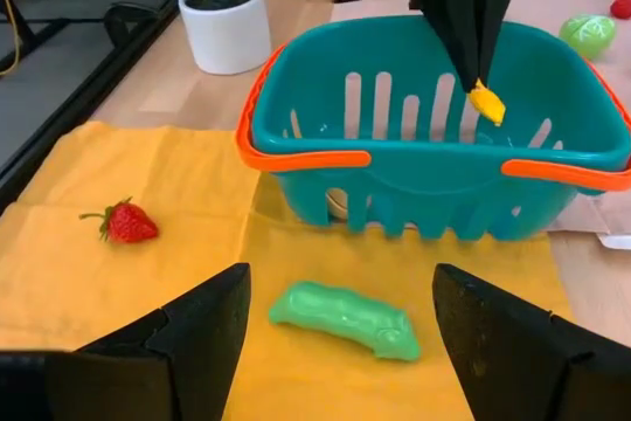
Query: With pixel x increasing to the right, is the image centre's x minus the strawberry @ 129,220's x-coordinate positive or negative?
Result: positive
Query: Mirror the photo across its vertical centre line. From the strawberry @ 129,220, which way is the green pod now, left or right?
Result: left
